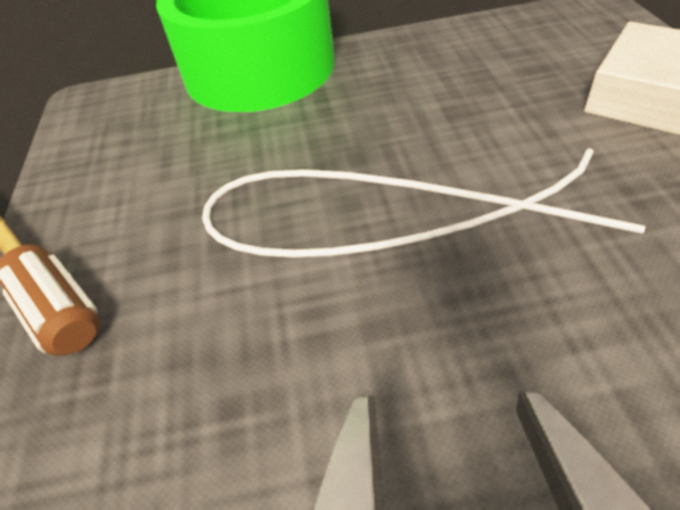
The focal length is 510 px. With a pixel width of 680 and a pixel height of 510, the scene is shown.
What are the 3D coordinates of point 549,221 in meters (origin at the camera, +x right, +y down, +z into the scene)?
(0.087, -0.014, 0.212)

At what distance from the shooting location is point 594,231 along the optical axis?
20.6 cm

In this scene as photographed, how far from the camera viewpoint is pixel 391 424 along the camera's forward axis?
162 millimetres

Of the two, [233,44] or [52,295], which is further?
[233,44]

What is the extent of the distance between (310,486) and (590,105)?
0.221 m

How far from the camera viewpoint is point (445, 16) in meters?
0.341

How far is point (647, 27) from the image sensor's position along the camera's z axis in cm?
26.1

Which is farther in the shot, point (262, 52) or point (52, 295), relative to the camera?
point (262, 52)

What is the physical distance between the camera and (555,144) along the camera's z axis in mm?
243

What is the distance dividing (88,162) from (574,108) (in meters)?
0.255

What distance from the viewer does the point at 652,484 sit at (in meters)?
0.143

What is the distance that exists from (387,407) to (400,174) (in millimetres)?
115

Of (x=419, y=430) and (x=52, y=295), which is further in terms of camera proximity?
(x=52, y=295)

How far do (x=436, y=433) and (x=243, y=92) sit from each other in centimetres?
20.5

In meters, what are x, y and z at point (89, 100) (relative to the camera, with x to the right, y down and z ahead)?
(-0.154, -0.095, 0.312)

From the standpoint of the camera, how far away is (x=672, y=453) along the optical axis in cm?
14.8

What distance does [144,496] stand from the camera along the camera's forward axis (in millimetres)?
154
